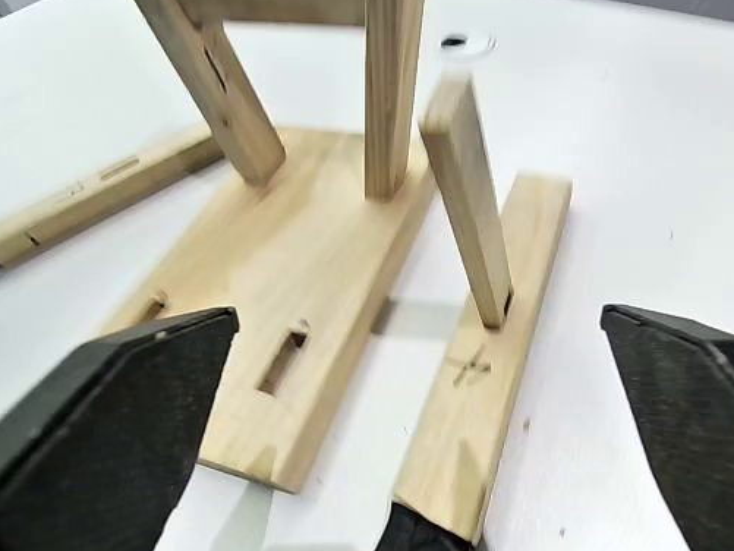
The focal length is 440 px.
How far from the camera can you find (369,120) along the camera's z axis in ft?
0.798

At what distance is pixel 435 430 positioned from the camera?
0.638 ft

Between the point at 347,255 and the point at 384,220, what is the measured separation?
34 mm

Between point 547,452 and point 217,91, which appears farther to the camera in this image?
point 217,91

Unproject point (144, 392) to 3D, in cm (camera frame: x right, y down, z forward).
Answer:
(-3.4, 1.8, 7.1)

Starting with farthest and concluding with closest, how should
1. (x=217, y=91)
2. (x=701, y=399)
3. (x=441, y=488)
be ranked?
1. (x=217, y=91)
2. (x=441, y=488)
3. (x=701, y=399)

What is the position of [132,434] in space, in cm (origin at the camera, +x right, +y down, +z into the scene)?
(-3.4, 2.3, 6.8)

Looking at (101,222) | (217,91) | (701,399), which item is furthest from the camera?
(101,222)

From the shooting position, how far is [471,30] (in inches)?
18.05

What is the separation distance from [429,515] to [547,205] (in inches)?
7.42

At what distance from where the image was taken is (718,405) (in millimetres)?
59

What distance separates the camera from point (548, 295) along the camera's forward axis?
247 mm

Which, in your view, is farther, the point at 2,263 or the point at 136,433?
the point at 2,263

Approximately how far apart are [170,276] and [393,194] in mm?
146

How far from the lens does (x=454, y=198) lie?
0.474 feet

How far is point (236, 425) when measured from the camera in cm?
21.3

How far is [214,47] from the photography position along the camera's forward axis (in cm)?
28.0

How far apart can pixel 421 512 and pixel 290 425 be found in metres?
0.070

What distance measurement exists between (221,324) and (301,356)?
0.133 m

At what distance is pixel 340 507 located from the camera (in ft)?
0.653

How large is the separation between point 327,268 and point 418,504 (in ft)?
0.445

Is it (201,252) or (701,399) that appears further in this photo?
(201,252)

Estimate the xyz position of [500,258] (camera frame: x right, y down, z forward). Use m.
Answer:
(0.060, -0.008, 0.197)
